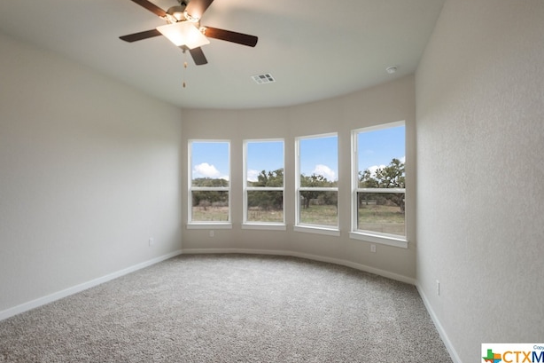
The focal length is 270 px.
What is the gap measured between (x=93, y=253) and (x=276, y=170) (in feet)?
10.3

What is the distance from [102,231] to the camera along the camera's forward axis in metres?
3.71

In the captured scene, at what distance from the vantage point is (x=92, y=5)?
7.45 ft

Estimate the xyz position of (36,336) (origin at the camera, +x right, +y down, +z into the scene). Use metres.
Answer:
(-2.06, 1.36, 2.41)

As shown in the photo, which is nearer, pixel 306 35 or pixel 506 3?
pixel 506 3

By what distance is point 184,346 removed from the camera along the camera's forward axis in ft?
7.35

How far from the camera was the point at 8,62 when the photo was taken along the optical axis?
109 inches

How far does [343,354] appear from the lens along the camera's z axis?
2122 millimetres

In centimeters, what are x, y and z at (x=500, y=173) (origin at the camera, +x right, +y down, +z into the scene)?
(118, -4, 138)

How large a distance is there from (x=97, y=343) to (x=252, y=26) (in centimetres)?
309

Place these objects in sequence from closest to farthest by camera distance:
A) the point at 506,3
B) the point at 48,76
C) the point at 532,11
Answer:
1. the point at 532,11
2. the point at 506,3
3. the point at 48,76

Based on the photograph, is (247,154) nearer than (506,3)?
No

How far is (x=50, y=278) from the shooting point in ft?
10.2

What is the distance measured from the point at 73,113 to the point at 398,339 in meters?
4.29

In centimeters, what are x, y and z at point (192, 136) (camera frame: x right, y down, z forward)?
(-153, -88, 526)

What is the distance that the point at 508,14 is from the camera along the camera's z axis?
1.30 m

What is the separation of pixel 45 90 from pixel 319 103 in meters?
3.75

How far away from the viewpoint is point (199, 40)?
7.31 ft

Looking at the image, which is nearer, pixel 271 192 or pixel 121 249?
pixel 121 249

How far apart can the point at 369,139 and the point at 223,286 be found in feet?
9.87

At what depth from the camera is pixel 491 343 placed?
1486 millimetres

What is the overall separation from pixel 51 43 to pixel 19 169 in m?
1.37

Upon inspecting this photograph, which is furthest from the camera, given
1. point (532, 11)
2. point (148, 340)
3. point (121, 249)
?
point (121, 249)
